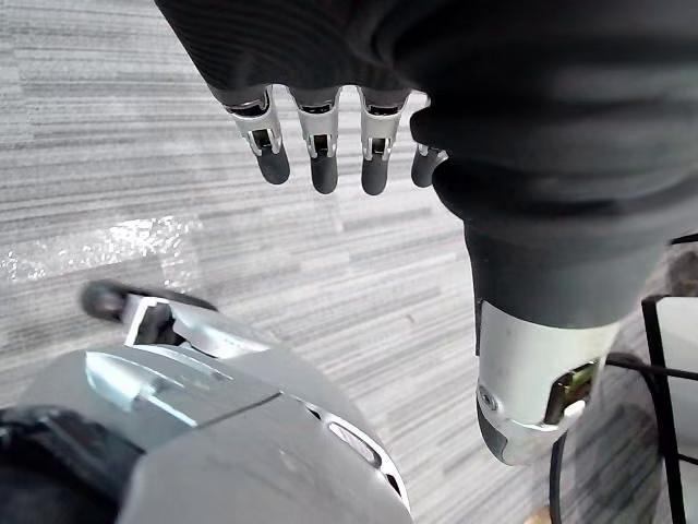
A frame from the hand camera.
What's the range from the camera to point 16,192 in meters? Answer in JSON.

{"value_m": 0.443}

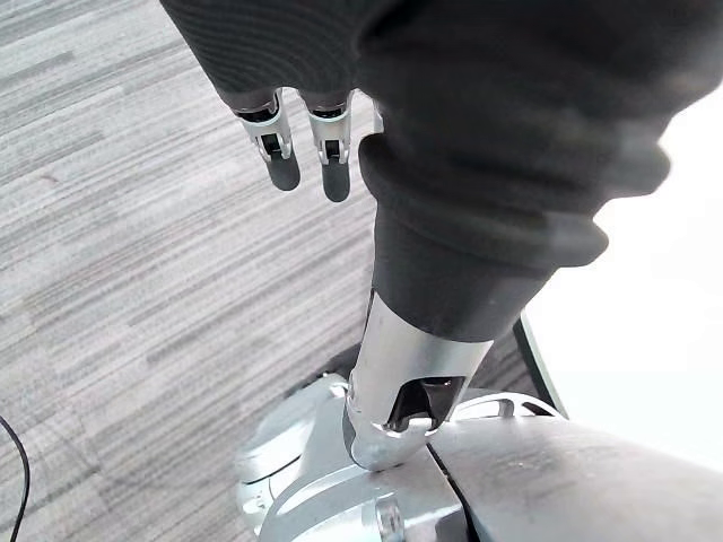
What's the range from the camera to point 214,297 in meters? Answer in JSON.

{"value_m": 0.583}

